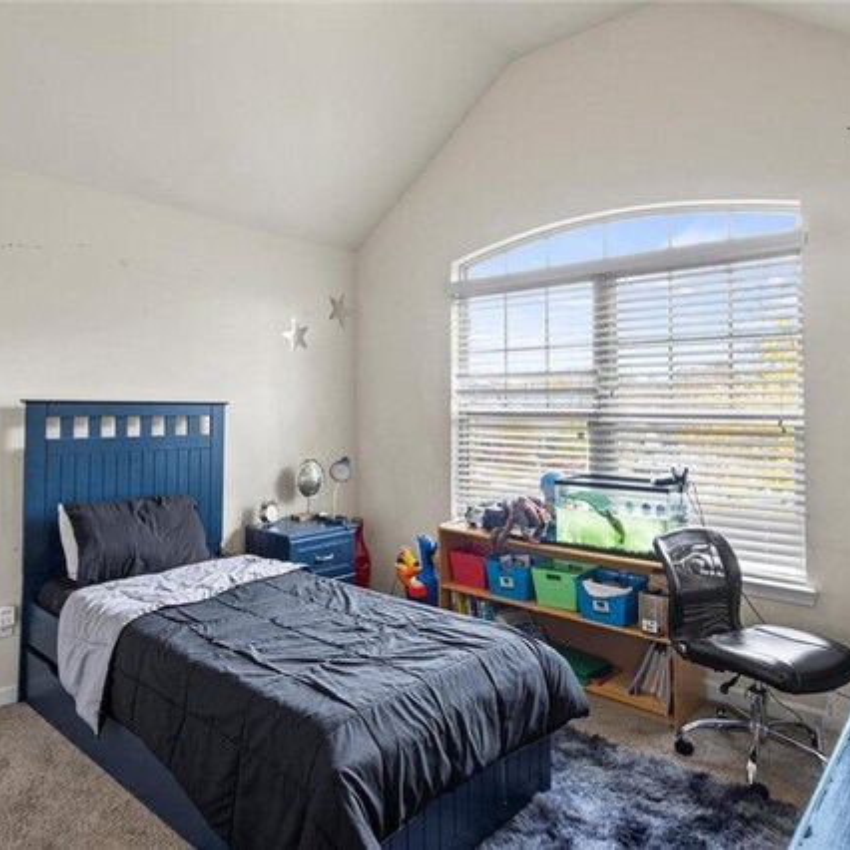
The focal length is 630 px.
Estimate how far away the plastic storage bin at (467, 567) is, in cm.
347.7
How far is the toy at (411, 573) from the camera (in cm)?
380.3
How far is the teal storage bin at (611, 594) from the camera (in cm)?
294.7
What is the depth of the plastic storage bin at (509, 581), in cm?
328.3
